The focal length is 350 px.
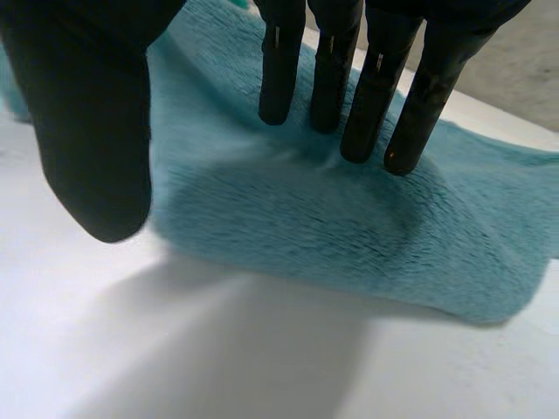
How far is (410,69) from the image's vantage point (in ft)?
2.170

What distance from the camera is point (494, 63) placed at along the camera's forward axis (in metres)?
0.585

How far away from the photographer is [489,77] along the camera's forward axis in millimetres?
596

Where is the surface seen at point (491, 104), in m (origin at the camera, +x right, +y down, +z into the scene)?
(0.382, -0.182, 0.607)

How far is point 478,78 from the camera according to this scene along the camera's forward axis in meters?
0.606

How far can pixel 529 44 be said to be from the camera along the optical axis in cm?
54.9

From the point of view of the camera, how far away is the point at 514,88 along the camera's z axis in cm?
58.1

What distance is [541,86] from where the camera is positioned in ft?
1.832

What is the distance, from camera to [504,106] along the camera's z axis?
59.7cm

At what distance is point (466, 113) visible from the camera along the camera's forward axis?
517mm
